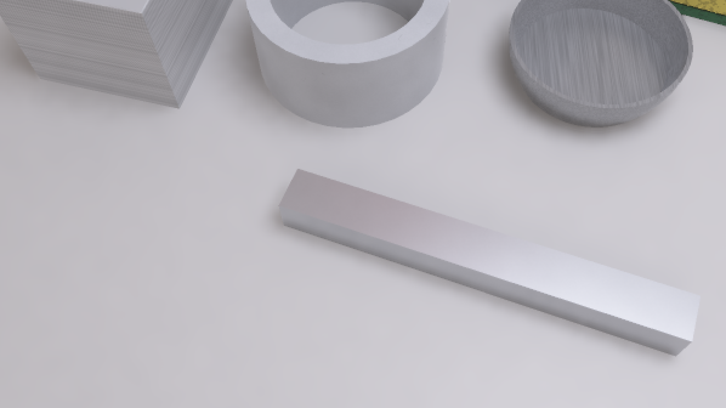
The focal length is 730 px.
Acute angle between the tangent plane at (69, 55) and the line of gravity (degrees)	0 deg
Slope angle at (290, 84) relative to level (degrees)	90 deg
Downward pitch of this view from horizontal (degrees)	60 deg
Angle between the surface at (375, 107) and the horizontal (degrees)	90 deg
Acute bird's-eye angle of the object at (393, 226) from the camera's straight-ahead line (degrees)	67 deg
